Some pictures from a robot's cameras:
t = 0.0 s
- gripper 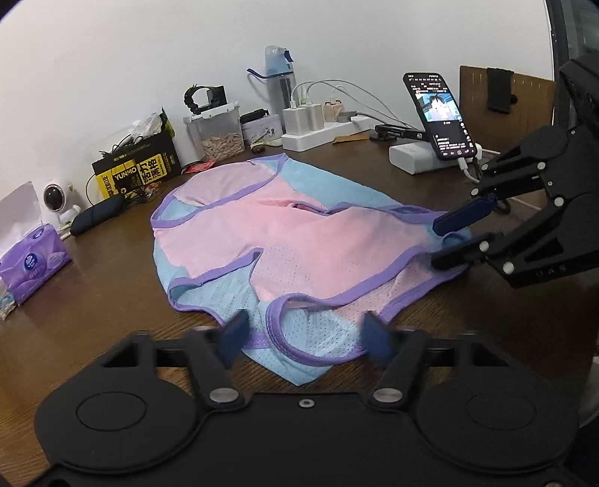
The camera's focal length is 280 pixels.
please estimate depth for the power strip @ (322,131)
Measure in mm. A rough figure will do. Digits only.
535
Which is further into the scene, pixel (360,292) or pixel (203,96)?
pixel (203,96)
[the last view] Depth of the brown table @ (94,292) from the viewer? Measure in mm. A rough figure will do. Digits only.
257
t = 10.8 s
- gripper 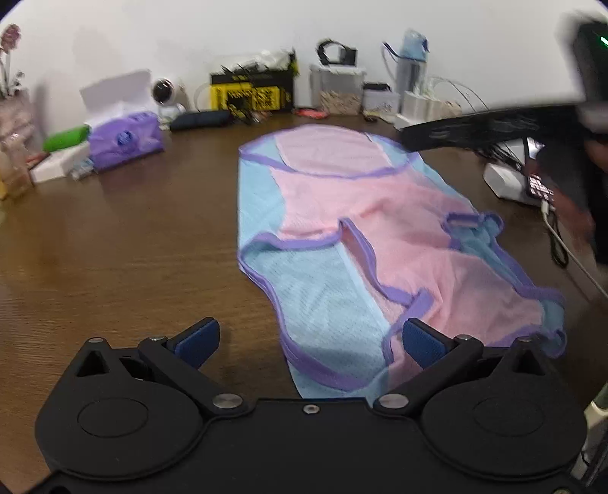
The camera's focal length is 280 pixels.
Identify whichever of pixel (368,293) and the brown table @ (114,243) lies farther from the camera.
brown table @ (114,243)
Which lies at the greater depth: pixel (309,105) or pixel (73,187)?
pixel (309,105)
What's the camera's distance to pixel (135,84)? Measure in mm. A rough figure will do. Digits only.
347
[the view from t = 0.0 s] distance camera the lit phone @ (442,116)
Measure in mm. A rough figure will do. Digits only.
333
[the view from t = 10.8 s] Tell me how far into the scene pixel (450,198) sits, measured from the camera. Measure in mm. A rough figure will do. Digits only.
295
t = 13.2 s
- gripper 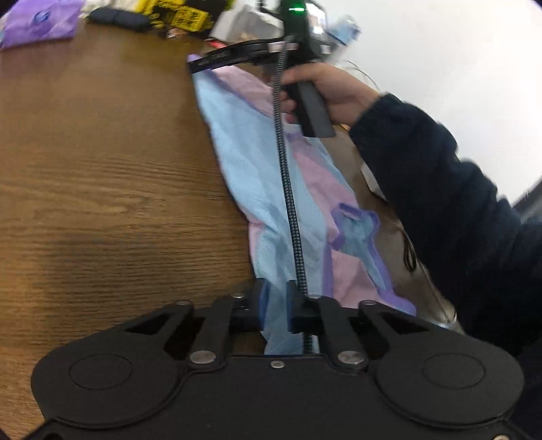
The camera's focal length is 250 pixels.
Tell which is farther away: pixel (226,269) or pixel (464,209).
pixel (464,209)
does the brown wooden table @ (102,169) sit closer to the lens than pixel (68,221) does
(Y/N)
N.
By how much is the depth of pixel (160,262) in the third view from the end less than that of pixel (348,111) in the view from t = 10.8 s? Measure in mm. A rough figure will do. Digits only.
330
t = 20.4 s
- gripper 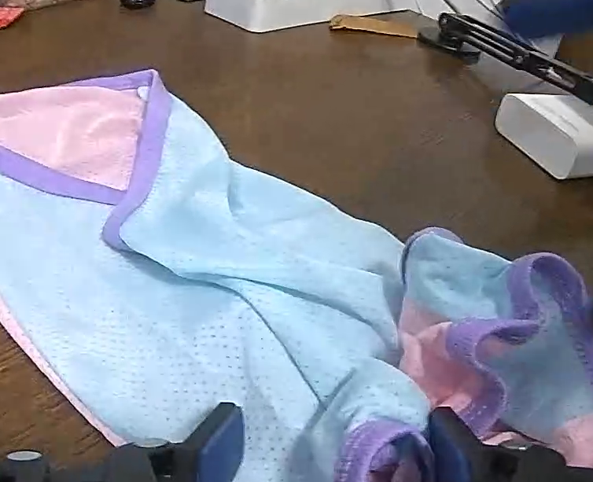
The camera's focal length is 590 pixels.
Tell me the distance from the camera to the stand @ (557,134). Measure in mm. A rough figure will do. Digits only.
315
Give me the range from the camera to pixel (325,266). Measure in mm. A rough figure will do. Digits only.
210
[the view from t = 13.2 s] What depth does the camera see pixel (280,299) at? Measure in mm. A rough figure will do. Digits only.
166
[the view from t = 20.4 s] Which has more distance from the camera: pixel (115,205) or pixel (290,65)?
pixel (290,65)
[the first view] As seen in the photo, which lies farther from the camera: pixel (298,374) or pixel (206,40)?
pixel (206,40)
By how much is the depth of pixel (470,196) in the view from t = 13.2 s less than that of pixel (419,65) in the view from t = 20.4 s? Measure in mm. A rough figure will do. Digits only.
237
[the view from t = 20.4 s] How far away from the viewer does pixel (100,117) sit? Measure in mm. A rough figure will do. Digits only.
291
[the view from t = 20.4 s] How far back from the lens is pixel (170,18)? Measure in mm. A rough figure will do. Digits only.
438
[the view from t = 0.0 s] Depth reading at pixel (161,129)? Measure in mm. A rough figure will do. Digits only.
509
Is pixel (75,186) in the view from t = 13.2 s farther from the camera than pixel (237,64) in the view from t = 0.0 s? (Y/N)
N.
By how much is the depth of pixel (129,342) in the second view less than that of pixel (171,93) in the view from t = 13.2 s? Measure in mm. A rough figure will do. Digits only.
90
